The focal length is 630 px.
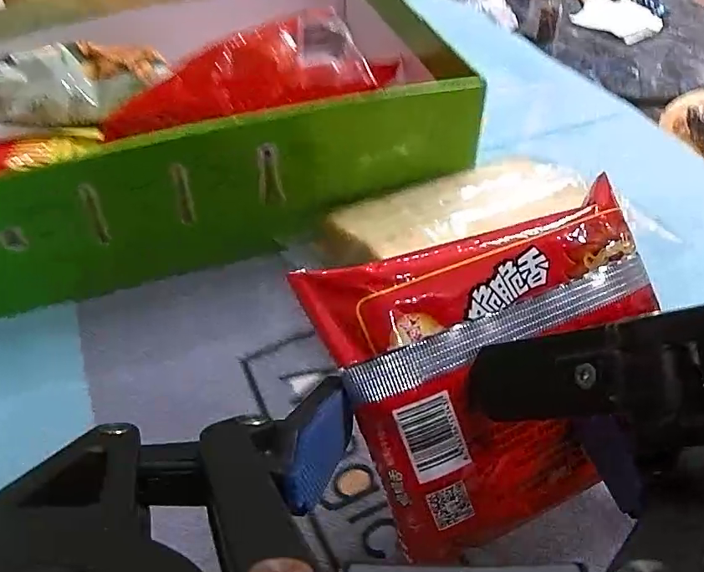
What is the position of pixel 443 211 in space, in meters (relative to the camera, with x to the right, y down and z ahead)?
(0.036, -0.029, 0.246)

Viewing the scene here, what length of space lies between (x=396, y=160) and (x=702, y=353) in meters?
0.194

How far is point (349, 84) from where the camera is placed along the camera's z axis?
0.246 metres

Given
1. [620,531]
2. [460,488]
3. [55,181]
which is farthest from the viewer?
[55,181]

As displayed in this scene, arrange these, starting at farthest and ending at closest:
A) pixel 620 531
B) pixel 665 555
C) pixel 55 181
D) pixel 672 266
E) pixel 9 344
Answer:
pixel 672 266 → pixel 9 344 → pixel 55 181 → pixel 620 531 → pixel 665 555

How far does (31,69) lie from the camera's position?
291mm

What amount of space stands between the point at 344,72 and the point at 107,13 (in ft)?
0.709

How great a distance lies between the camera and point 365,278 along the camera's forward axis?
0.152m

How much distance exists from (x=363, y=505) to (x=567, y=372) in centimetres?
10.9

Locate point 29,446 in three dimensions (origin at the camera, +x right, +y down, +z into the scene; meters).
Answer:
(-0.125, 0.061, 0.212)

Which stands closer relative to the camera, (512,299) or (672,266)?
(512,299)

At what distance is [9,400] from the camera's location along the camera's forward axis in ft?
0.737

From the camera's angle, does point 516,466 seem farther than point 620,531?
No

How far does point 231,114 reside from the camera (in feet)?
0.833

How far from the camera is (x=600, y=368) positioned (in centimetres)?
10.7

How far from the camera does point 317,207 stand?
0.269 m

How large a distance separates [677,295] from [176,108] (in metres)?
0.236

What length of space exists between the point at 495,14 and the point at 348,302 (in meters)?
0.794

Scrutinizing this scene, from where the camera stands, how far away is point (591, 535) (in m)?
0.184

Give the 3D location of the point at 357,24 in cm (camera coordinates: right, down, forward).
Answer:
(-0.1, -17.4, 39.5)

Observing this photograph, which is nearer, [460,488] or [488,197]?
[460,488]

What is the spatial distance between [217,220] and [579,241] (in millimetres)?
153

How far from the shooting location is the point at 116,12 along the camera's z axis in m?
0.363
